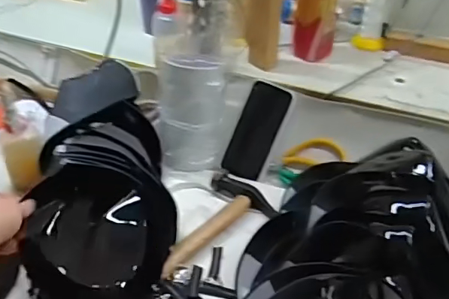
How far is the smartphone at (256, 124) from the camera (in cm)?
81.4
